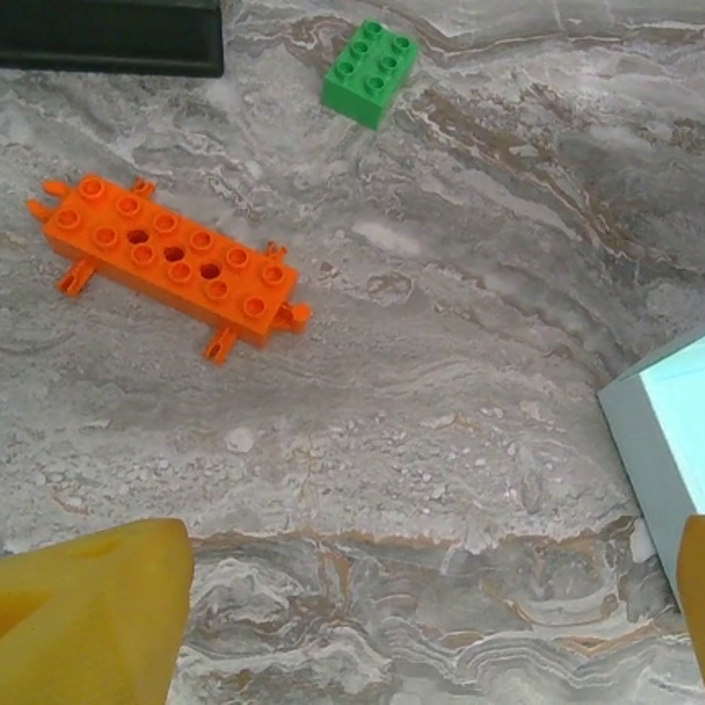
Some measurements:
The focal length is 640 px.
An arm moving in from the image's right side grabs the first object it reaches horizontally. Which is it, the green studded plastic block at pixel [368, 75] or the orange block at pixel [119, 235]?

the green studded plastic block

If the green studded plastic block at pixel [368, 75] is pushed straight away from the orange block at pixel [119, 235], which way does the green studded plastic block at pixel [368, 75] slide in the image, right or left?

right

